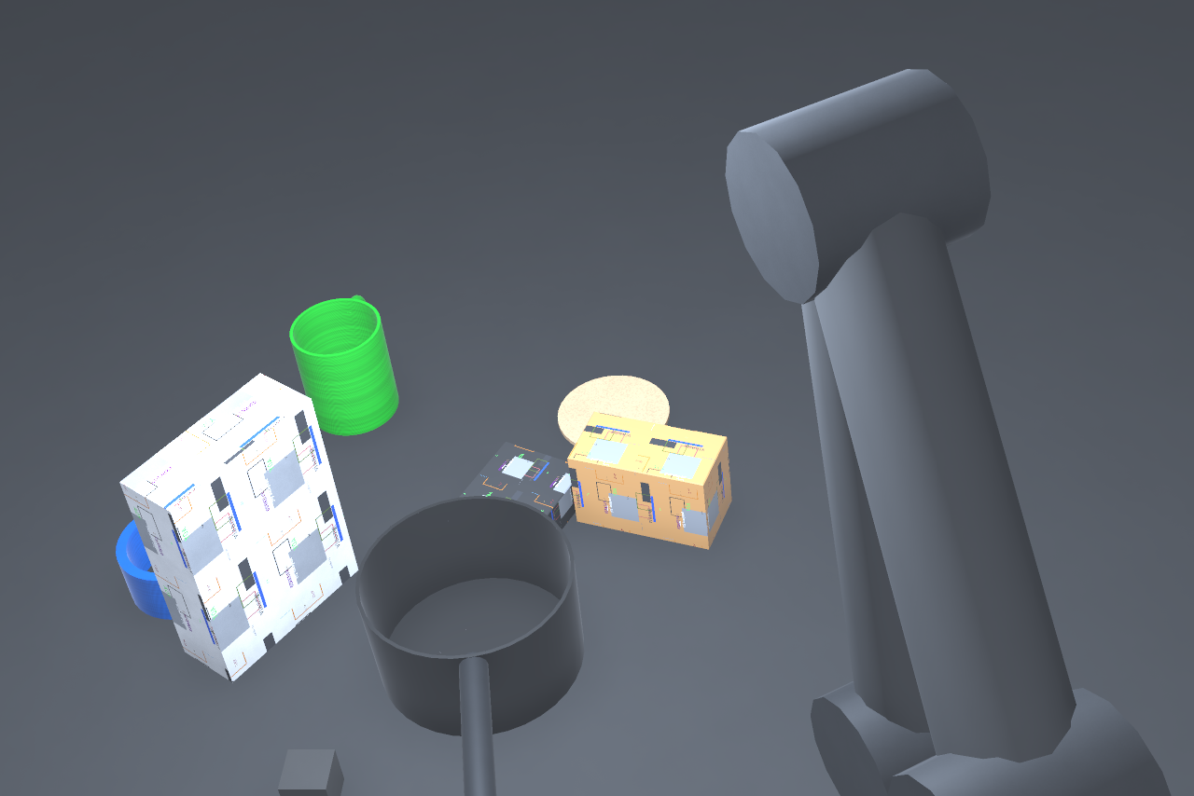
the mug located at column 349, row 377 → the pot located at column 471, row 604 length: 0.26 meters
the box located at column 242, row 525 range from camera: 1.40 meters
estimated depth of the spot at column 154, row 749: 1.42 meters
